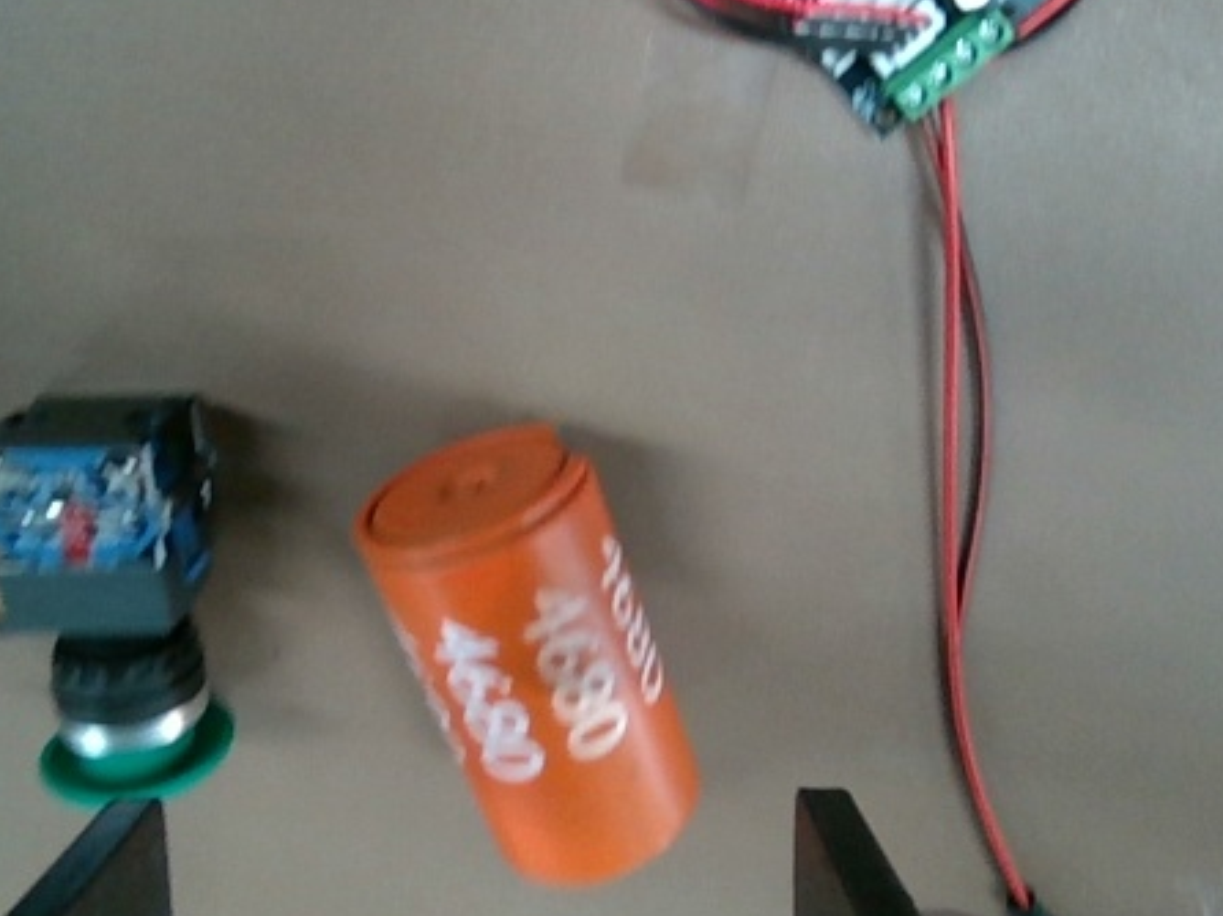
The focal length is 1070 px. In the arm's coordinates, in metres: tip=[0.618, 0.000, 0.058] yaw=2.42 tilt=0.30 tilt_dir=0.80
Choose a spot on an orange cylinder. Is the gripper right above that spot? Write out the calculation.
Orange cylinder: at (494, 555)
Spot straight below the gripper: (499, 697)
Error right in the picture ≈ 0.000 m
Error up in the picture ≈ 0.028 m
Picture right, in the arm's axes = (cos(yaw), sin(yaw)) = (cos(2.42), sin(2.42)) = (-0.751, 0.661)
Picture up, in the arm's axes = (-sin(yaw), cos(yaw)) = (-0.661, -0.751)
Move = error right × picture right + error up × picture up = 0.000 × (-0.751, 0.661) + 0.028 × (-0.661, -0.751) = (-0.019, -0.021) m
New position = tip + move = (0.618, 0.000) + (-0.019, -0.021) = (0.599, -0.021) m
Distance to move = √((-0.019)² + (-0.021)²) = 0.028 m
Lined up (within 0.02 m)? 0.028 ≥ 0.02, so no
